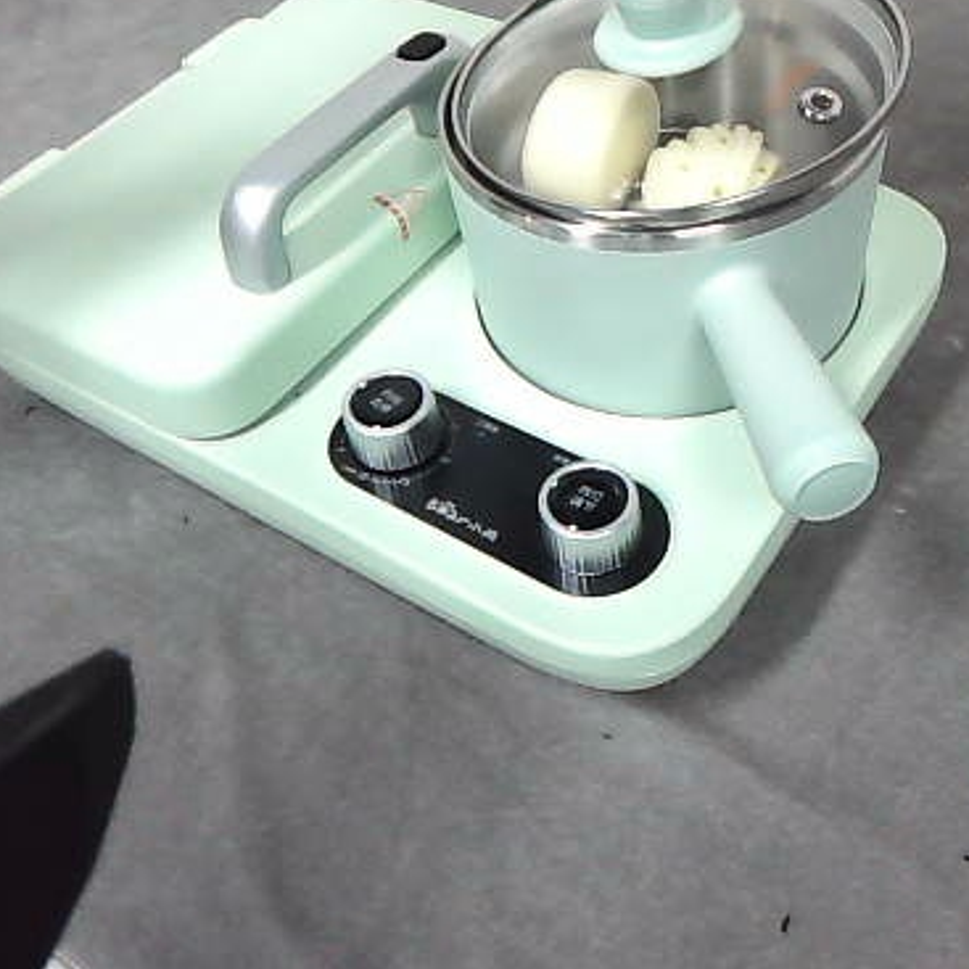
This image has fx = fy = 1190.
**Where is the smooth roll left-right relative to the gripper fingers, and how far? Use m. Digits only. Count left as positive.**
-0.011

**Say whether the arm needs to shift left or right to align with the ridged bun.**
right

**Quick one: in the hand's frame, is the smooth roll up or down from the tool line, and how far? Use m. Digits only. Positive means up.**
+0.005

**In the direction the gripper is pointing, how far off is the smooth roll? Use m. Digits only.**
0.338

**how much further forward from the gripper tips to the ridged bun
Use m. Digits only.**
0.315

